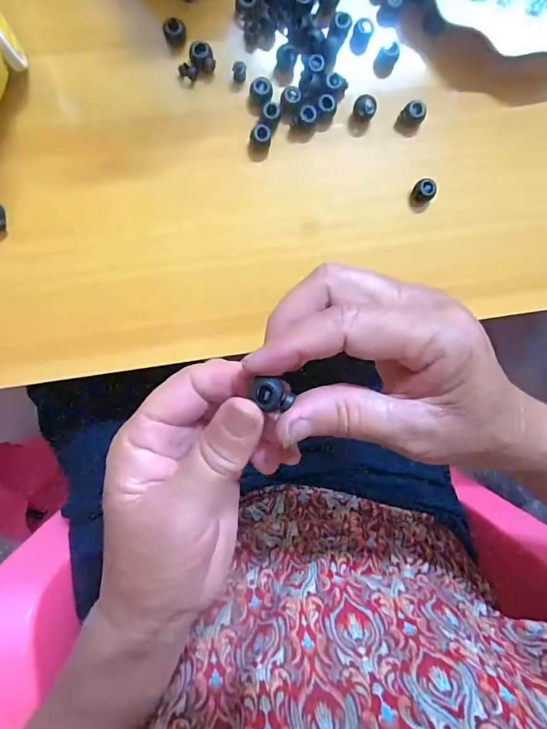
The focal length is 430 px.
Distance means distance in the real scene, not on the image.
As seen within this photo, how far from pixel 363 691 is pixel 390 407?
0.157m

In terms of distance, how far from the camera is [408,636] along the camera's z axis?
0.246 m

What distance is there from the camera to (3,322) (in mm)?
339

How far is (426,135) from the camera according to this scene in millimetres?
316

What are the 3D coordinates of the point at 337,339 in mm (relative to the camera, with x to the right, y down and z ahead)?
(24, -9, 162)

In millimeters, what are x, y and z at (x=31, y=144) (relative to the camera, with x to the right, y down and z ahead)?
(-166, -152, 296)

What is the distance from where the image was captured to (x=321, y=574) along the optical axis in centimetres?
29.4

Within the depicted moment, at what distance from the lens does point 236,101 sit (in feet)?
0.997

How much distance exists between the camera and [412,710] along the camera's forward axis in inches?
8.05

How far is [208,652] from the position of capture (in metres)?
0.254

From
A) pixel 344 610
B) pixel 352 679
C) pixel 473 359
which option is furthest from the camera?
pixel 344 610

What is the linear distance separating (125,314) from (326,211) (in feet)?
0.605

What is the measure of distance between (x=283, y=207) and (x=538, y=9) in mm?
237

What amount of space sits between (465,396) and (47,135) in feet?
1.040

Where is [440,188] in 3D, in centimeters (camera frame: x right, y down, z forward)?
(12.4, -13.1, 31.9)

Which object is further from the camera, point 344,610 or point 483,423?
point 344,610

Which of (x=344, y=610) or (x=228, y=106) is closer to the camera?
(x=344, y=610)

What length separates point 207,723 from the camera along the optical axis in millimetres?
219

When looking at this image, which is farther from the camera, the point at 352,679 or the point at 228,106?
the point at 228,106

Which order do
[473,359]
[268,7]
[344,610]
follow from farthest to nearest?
[268,7] > [344,610] > [473,359]

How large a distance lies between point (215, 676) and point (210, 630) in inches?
1.07

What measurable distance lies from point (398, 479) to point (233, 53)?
35.7 cm

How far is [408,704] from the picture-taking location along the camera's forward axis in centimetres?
20.7
